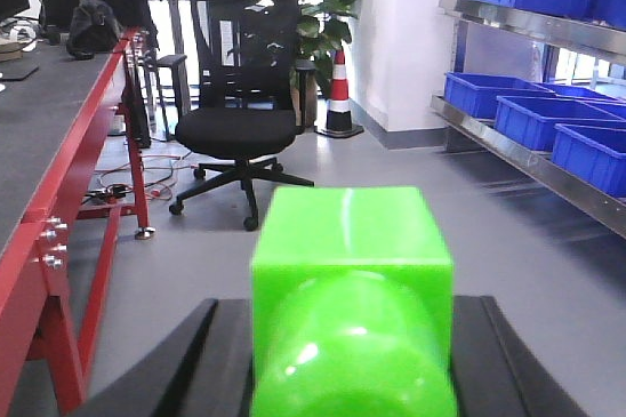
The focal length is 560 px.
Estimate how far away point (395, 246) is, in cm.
9.1
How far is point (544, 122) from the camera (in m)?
2.229
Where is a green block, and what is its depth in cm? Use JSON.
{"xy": [353, 266], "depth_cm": 8.6}
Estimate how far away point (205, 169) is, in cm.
274.6
